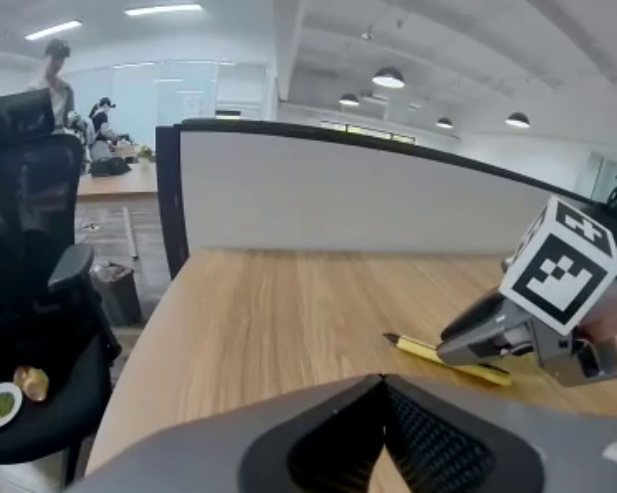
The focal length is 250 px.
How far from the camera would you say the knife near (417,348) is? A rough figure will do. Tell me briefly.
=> 27 centimetres, roughly.
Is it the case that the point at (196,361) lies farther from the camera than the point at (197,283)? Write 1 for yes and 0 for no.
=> 0
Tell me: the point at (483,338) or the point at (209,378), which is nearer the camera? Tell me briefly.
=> The point at (483,338) is nearer the lens.
